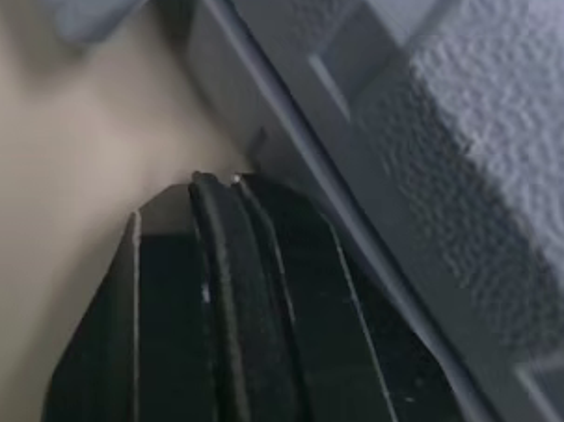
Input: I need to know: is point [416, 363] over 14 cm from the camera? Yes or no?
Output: No
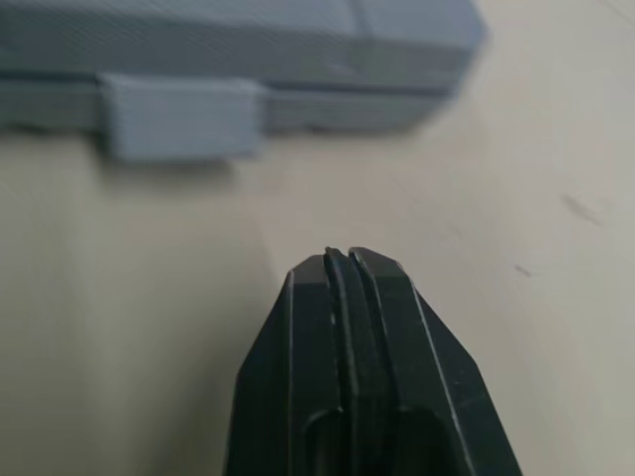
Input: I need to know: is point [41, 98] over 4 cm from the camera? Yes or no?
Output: Yes
